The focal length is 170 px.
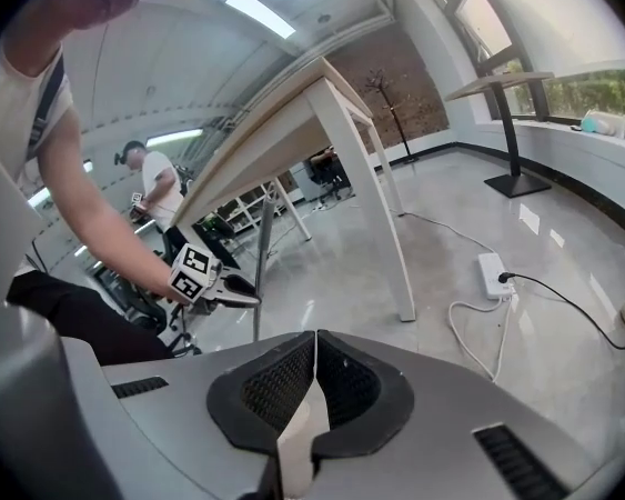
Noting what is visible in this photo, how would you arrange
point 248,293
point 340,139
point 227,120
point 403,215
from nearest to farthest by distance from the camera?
point 340,139 < point 248,293 < point 403,215 < point 227,120

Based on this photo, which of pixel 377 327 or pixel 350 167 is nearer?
pixel 350 167

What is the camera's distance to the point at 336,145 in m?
0.279

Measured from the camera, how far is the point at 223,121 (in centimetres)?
273.1

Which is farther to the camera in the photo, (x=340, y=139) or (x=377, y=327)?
(x=377, y=327)

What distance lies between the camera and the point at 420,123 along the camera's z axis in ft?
6.909

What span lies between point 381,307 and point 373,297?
5.6 centimetres

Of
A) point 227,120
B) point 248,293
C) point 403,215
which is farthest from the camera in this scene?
point 227,120

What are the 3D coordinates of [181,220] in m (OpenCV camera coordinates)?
(-0.655, -0.149, 0.716)

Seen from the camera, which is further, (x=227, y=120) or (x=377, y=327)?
(x=227, y=120)

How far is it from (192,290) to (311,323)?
0.430 metres

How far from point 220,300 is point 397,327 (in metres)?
0.442

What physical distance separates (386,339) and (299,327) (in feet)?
1.082

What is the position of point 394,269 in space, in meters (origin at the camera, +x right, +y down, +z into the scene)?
(0.195, 0.046, 0.375)

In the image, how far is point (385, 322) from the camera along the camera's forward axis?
43.6 cm

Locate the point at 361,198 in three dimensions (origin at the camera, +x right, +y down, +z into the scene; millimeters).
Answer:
(96, -102, 319)

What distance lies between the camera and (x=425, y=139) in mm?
2211

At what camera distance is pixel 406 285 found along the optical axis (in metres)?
0.379

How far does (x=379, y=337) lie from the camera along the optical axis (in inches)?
16.10

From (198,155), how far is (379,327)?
4490 millimetres

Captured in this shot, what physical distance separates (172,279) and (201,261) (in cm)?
6.5

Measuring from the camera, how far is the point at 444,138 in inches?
80.88

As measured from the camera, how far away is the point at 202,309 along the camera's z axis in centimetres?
31.3
